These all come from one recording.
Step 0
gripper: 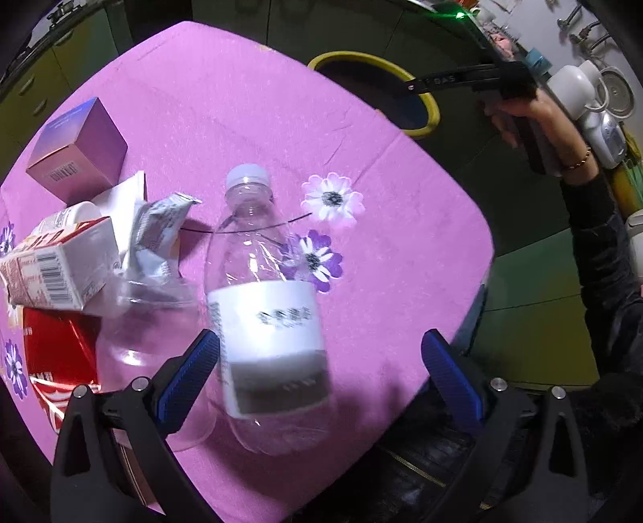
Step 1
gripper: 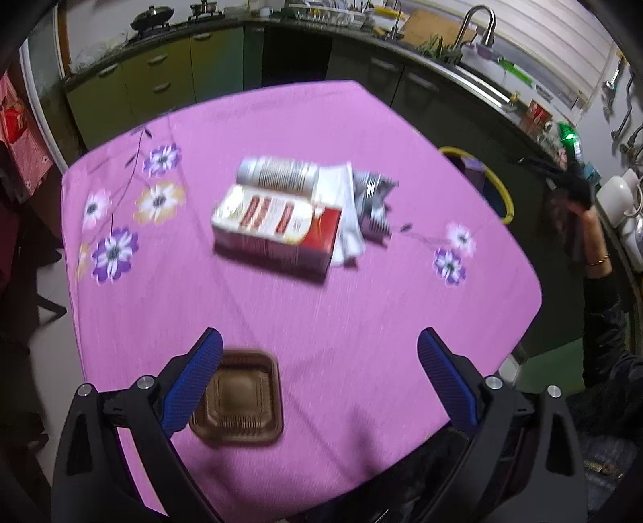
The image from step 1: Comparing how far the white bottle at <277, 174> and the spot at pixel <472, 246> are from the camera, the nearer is the white bottle at <277, 174>.
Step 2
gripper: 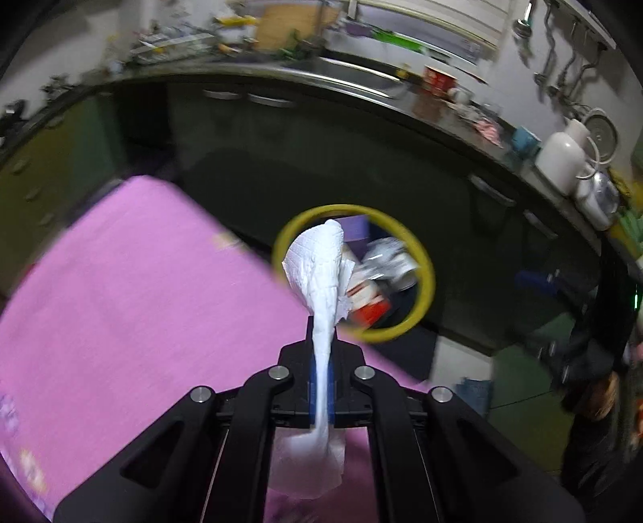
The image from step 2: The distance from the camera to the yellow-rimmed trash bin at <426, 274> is 36.2 centimetres.
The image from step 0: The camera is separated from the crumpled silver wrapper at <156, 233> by 12.9 centimetres.
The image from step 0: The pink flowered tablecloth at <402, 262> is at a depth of 19.3 centimetres.
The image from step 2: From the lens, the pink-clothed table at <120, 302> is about 20.3 centimetres away.
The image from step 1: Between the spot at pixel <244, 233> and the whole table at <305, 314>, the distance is 8.9 centimetres.
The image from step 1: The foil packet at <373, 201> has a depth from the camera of 24.3 centimetres.
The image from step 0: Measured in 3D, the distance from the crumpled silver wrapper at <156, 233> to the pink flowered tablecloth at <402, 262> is 18.1 centimetres.
